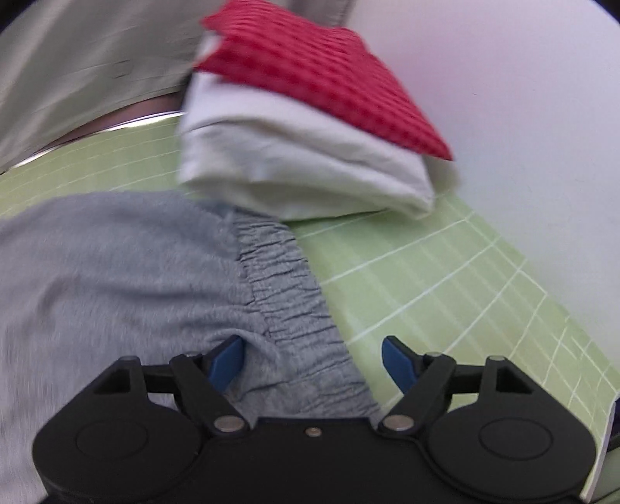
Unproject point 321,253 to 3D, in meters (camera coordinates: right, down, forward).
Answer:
(0.003, -0.011, 0.222)

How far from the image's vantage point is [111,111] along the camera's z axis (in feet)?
0.94

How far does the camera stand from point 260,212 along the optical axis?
0.21m

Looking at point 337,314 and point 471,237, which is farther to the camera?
point 471,237

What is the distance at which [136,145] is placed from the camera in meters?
0.28

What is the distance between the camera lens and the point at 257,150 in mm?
170

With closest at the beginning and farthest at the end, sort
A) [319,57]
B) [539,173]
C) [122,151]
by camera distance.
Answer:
[319,57] < [539,173] < [122,151]

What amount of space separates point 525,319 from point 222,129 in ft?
0.98

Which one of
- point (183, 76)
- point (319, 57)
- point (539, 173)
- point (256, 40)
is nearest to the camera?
point (256, 40)

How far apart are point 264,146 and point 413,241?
16.0 cm

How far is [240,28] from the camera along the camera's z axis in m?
0.14

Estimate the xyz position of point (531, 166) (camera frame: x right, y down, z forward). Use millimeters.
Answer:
(237, -113, 238)

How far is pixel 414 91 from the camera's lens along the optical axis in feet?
1.05

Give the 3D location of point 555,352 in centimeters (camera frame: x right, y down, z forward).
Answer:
(23.5, 8.3, 20.2)

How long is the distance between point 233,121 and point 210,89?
0.04m

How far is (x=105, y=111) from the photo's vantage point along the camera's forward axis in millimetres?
281

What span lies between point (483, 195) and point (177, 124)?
0.41 metres

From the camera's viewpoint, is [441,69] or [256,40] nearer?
[256,40]

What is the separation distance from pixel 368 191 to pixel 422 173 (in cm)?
6.6

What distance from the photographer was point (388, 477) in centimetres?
4.0

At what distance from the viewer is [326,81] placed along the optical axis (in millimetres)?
177

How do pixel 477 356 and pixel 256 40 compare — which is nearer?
pixel 256 40

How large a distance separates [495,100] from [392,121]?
0.16 metres
